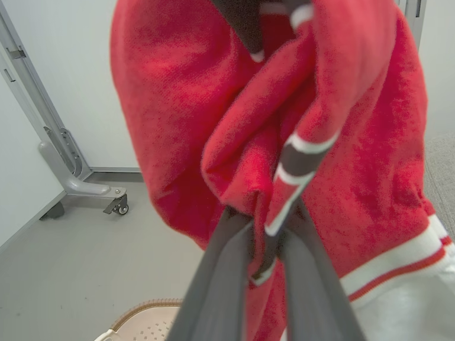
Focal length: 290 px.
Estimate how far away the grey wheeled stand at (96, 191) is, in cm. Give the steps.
Actual span ≈ 28.9 cm
Opposite edges: (45, 160), (128, 210)
Span in pixels = √((128 - 45)² + (210 - 160)²) = 97 px
Distance = focal length · actual span / span in pixels = 290 · 28.9 / 97 = 86.4 cm
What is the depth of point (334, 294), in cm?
6.1
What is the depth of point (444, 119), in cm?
67.9
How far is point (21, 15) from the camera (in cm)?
76.6
